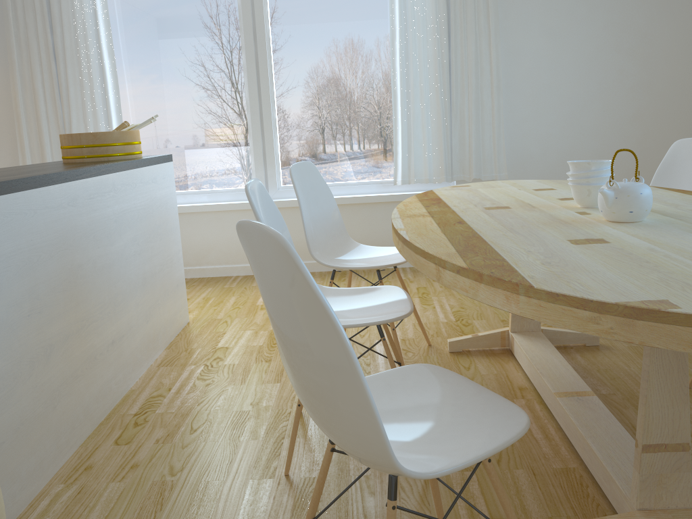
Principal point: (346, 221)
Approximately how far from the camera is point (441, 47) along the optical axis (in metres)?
4.03

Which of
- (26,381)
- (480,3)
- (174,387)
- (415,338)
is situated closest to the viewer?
(26,381)

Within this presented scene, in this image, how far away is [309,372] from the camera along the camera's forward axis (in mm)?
1021

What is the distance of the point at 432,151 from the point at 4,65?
3.07 metres

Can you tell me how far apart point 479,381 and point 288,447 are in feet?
2.78

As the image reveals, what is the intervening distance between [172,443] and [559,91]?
133 inches

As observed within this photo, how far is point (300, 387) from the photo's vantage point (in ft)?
3.64

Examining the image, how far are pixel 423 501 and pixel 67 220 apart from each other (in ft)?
4.87

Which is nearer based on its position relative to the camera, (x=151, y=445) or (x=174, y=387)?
(x=151, y=445)

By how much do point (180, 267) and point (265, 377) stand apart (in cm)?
101

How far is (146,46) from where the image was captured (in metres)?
4.27

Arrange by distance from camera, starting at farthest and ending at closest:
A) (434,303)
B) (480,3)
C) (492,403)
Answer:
(480,3) → (434,303) → (492,403)

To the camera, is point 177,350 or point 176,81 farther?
point 176,81

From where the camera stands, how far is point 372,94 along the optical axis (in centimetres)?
428

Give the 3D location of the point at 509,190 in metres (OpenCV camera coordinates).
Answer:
(0.72, -0.14, 2.63)

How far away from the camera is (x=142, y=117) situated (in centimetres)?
435

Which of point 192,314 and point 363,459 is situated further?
point 192,314

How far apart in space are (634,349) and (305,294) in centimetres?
222

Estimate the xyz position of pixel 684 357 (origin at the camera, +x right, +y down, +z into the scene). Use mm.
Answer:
(780, 312, 1380)

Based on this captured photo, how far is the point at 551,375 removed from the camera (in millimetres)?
2210

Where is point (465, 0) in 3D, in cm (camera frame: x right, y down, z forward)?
(80, -148, 401)

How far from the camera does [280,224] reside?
206 centimetres

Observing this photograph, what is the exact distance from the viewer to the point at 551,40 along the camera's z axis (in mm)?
4094
